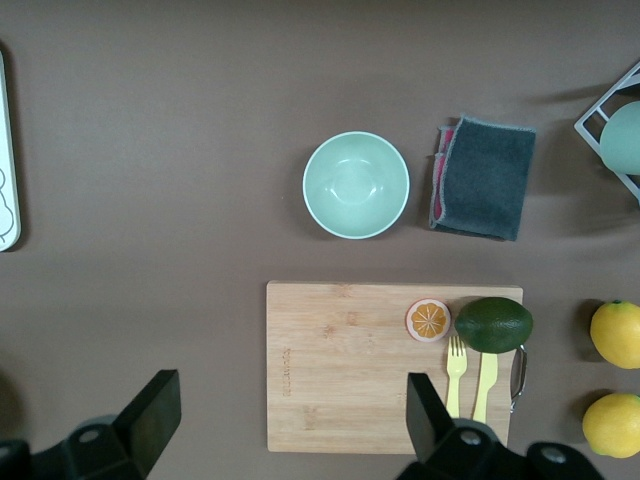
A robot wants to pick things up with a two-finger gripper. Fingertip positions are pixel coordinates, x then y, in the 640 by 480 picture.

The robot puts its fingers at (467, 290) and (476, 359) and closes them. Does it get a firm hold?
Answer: Yes

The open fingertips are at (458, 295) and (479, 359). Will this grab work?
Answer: Yes

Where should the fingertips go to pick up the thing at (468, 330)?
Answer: [[465, 350], [519, 298]]

